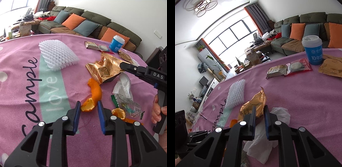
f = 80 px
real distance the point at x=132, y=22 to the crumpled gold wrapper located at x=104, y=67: 2003mm.
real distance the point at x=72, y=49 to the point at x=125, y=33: 1705mm.
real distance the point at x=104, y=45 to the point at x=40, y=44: 322mm.
